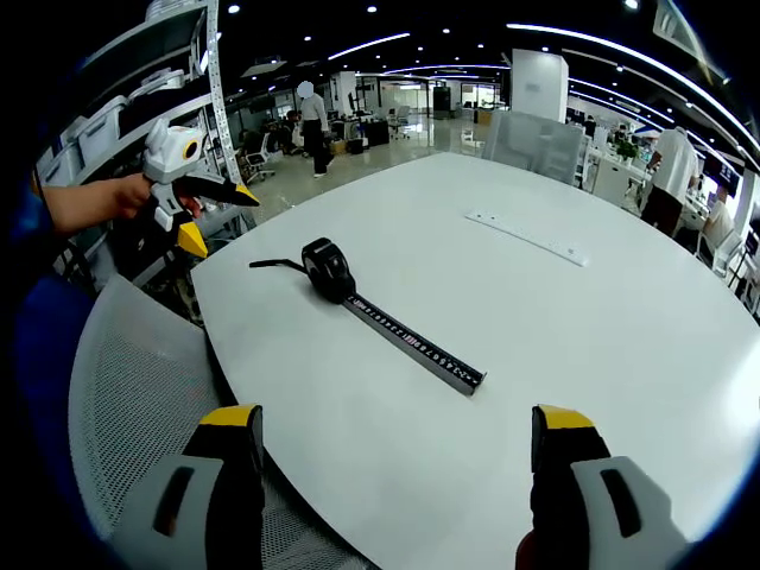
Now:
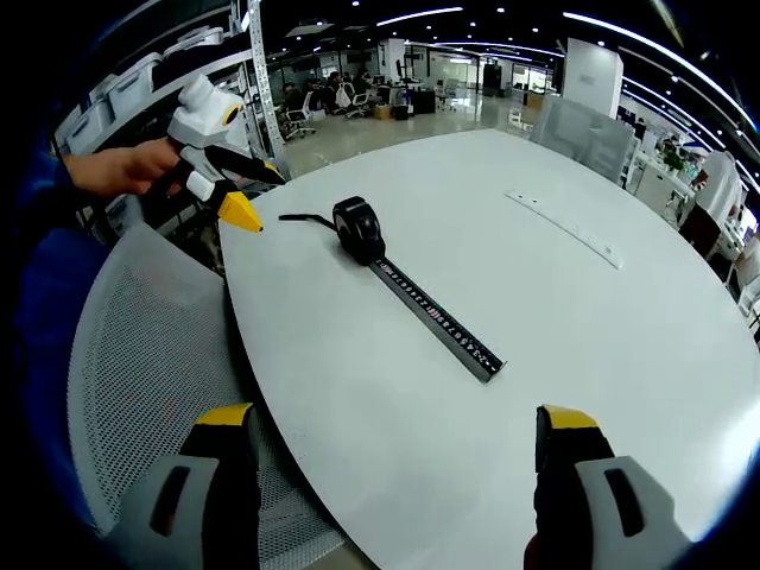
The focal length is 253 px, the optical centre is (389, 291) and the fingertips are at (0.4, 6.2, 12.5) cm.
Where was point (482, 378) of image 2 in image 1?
[465, 392]
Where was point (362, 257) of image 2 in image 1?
[335, 295]
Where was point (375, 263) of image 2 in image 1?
[348, 299]
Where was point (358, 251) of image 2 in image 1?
[329, 290]
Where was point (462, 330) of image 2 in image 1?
[439, 351]
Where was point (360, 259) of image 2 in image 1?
[332, 298]
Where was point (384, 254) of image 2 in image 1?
[355, 291]
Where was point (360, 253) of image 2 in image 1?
[332, 292]
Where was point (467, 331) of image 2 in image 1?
[444, 352]
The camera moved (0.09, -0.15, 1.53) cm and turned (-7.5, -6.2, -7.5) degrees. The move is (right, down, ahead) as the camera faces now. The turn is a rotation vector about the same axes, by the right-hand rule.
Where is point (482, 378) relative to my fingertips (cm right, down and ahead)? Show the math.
Match in image 1: (465, 392)
Lens distortion: small
Without the rotation = (465, 392) rotated by (7.5, 6.2, 7.5) degrees = (480, 369)
Parallax in y = 369 - 378 = -9 px, too small to triangulate
Depth by eye ≈ 24.3 cm
Right of the camera ≈ 9.8 cm
Down from the camera ≈ 9.2 cm
Offset = (right, down, depth) - fingertips = (9.8, 9.2, 24.3) - (0.4, 6.2, 12.5) = (9.4, 3.0, 11.8) cm
Between the fingers? no
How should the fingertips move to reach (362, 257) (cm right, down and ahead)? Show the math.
Match in image 1: (335, 295)
Lens distortion: small
Without the rotation = (335, 295) rotated by (7.5, 6.2, 7.5) degrees = (365, 257)
Parallax in x = 365 - 362 = 3 px, too small to triangulate
Depth by eye ≈ 35.6 cm
Right of the camera = (x - centre x) · depth / focal length = (362 - 389) · 35.6 / 253 = -3.8 cm
Down from the camera = (y - centre y) · depth / focal length = (257 - 291) · 35.6 / 253 = -4.8 cm
Offset = (right, down, depth) - fingertips = (-3.8, -4.8, 35.6) - (0.4, 6.2, 12.5) = (-4.2, -11.0, 23.1) cm
Between the fingers? no
